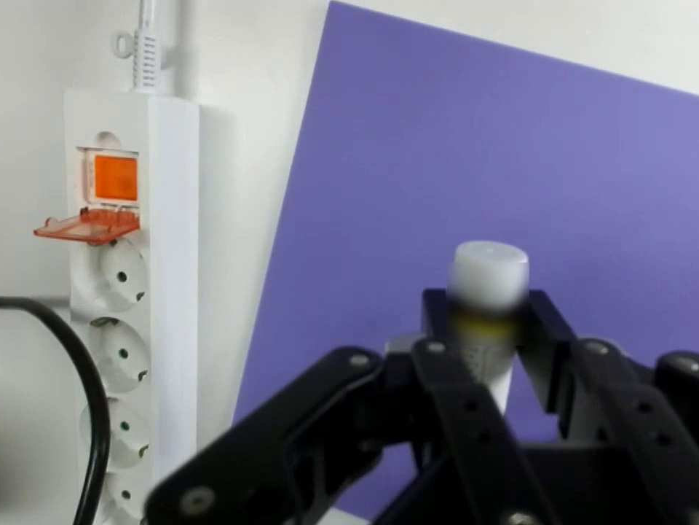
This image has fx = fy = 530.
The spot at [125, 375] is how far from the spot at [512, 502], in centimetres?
26.1 centimetres
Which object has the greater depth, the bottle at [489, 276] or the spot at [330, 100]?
the spot at [330, 100]
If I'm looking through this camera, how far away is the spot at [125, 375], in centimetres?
29.0 centimetres
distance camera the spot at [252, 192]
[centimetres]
28.2 centimetres
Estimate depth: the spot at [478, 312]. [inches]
6.1 inches
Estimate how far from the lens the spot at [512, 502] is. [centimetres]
7.1 centimetres
